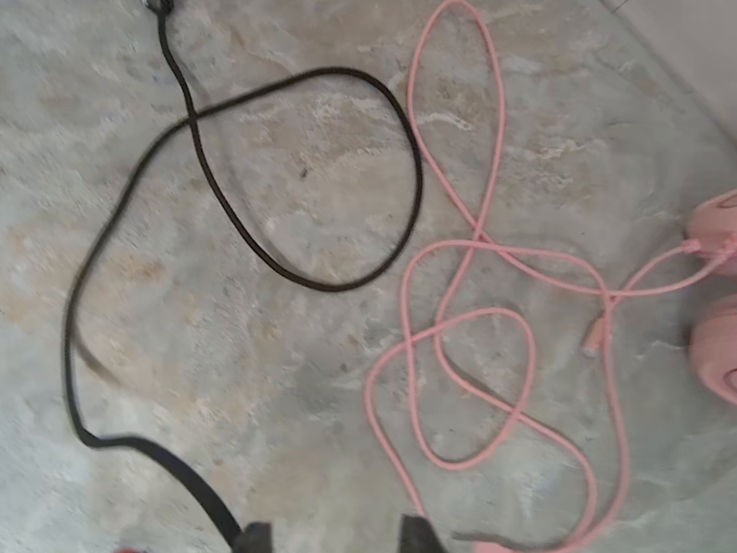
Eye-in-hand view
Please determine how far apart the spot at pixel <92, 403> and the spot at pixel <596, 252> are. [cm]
Looks like 36.4 centimetres.
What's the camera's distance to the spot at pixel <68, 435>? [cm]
The depth is 28.8 centimetres.
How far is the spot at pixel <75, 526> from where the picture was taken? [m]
The spot at pixel <75, 526> sits about 0.285 metres away.
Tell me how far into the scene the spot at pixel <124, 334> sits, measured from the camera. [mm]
The camera is 302 millimetres from the spot at pixel <124, 334>.
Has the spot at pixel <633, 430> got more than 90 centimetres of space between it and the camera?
Nope
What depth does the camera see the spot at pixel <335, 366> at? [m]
I'd estimate 0.340 metres.
